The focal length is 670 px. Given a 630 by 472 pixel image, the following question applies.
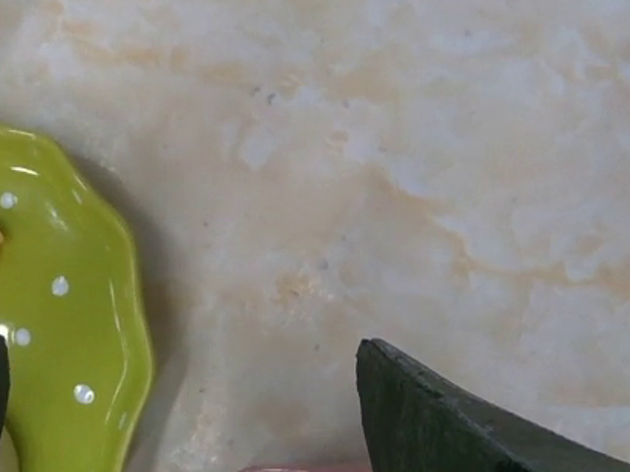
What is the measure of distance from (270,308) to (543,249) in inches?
3.81

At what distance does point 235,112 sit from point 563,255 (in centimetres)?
12.8

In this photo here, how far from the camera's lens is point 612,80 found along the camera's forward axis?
0.248 meters

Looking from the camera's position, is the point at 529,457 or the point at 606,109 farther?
the point at 606,109

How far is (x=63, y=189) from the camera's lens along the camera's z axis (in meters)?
0.245

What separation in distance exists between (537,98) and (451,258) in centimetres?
6.3

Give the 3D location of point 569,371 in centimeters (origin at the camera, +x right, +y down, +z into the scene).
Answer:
(8.4, 4.6, 23.8)

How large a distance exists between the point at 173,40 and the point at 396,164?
10.2 centimetres

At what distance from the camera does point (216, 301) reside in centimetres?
25.1

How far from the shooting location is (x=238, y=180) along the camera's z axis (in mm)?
256

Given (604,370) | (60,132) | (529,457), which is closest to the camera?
(529,457)

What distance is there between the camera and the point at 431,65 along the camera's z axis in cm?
25.5

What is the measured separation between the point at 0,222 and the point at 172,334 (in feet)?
0.277

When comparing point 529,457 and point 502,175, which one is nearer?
point 529,457

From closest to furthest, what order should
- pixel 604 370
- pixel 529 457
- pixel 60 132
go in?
pixel 529 457, pixel 604 370, pixel 60 132

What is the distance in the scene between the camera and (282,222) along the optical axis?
9.94 inches

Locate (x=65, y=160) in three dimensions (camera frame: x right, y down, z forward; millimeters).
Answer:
(-95, -29, 241)

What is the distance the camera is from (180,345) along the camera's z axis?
25.0 centimetres

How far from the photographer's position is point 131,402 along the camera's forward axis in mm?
232

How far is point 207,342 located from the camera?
24.9 centimetres

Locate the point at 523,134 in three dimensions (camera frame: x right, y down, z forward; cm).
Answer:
(7.1, -3.5, 24.9)

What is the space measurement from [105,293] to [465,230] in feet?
0.439

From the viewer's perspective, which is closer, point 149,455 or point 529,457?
point 529,457
